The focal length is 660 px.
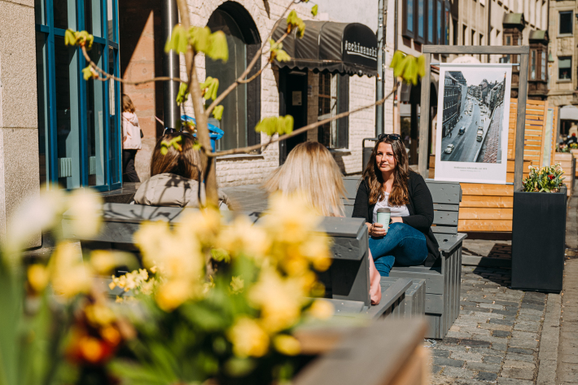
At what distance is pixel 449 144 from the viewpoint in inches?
317

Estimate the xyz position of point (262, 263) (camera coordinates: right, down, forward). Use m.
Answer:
(-0.06, 0.16, 1.48)

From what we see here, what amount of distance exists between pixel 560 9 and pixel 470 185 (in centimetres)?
6051

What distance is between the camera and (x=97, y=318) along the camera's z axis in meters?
1.31

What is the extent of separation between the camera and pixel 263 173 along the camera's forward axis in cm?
1407

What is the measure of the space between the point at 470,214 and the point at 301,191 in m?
5.43

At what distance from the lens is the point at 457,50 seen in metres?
7.05

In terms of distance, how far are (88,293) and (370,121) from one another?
1857cm

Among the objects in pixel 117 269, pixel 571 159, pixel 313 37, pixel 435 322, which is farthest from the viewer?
pixel 571 159

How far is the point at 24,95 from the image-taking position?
268 inches

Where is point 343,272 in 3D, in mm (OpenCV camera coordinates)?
(245, 360, 2992)

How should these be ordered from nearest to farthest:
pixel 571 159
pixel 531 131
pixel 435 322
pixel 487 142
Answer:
1. pixel 435 322
2. pixel 487 142
3. pixel 531 131
4. pixel 571 159

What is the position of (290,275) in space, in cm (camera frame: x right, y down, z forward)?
(0, 18, 144)

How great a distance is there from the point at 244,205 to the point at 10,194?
4.11 meters

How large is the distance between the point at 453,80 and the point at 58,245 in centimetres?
719

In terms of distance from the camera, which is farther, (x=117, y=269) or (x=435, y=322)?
(x=435, y=322)

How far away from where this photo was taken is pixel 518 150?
694 cm

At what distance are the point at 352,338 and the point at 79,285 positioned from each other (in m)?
0.56

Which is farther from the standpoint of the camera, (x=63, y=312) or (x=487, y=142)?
(x=487, y=142)

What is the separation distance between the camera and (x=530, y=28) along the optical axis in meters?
43.3

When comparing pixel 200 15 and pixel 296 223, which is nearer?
pixel 296 223

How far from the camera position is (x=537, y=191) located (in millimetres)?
6498

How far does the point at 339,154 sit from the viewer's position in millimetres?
17330
